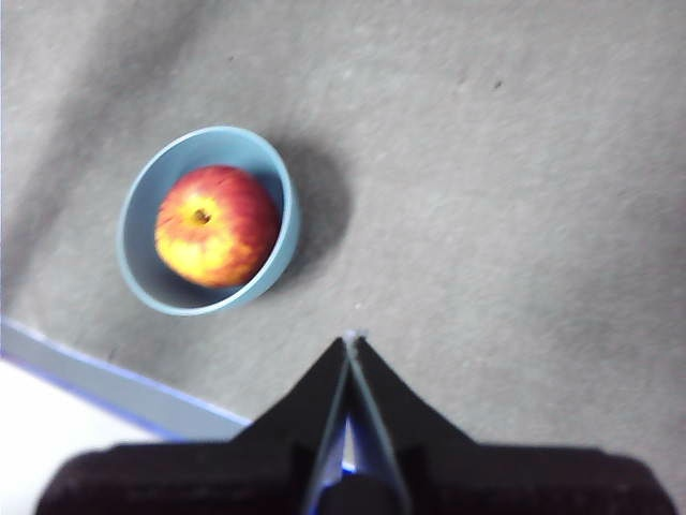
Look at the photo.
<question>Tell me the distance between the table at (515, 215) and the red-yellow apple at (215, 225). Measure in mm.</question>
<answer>Approximately 179 mm</answer>
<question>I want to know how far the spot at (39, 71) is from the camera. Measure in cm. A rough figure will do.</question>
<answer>Approximately 48 cm</answer>
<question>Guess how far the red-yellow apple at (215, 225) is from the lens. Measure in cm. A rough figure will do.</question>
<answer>Approximately 28 cm</answer>
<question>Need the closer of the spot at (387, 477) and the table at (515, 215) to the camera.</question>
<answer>The spot at (387, 477)</answer>
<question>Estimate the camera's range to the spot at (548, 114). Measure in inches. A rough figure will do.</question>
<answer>Approximately 12 in</answer>
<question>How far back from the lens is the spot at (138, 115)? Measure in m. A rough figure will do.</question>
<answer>Approximately 0.42 m</answer>
